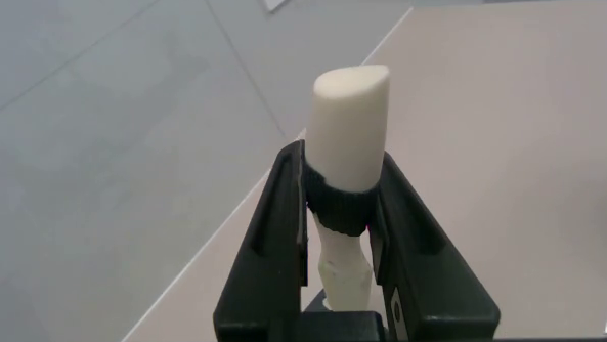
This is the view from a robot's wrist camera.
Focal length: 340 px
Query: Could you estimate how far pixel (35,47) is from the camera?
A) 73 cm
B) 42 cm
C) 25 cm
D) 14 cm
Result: B
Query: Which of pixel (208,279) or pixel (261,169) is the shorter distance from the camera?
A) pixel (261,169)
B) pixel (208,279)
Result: B
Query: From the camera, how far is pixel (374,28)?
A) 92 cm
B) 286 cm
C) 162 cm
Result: A
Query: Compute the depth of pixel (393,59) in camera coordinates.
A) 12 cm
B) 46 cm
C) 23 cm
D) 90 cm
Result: D
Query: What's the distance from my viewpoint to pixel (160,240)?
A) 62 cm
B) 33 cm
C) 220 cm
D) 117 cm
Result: A
